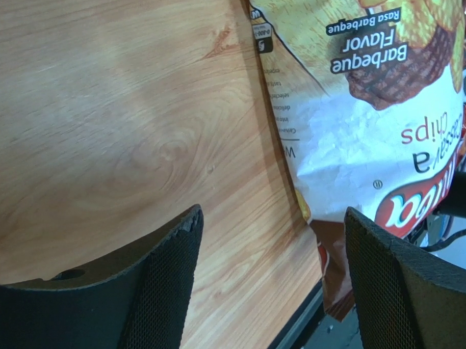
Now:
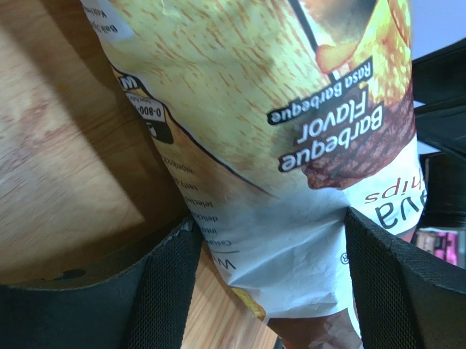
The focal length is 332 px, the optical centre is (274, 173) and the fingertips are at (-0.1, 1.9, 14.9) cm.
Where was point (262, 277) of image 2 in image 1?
[312, 177]
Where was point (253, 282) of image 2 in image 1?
[305, 178]
